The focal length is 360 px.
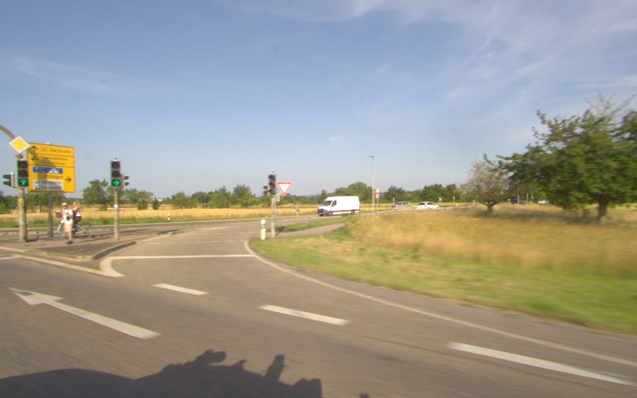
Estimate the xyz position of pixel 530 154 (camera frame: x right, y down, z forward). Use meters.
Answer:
(12.87, -2.59, 22.23)

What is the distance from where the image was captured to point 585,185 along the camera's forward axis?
2098cm

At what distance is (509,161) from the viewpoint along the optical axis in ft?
76.5

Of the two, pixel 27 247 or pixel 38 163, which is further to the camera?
pixel 38 163

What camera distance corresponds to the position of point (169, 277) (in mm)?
8241

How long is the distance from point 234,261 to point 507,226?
17314mm

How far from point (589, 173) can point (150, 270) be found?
22.2 meters

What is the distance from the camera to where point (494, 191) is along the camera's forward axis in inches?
1259

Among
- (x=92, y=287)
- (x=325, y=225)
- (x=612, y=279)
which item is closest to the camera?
(x=92, y=287)

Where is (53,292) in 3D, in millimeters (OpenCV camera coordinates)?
(-5091, 1721, 6675)

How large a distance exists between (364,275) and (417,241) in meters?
7.01

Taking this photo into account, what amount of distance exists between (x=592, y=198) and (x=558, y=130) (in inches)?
177

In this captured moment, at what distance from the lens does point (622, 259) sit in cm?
900

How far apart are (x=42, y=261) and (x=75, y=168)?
353 inches

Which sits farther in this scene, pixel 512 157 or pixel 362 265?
pixel 512 157

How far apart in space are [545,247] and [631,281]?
3755 mm

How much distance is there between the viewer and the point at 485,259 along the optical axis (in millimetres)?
11415

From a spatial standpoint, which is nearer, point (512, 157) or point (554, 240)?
point (554, 240)

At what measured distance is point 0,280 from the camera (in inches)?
309

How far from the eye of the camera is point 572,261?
999cm

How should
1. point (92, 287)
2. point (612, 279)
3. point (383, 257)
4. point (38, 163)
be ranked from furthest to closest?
point (38, 163) > point (383, 257) > point (612, 279) > point (92, 287)

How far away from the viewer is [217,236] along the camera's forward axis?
20.5m

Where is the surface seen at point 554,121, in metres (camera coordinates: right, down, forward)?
(15.94, -5.01, 24.76)
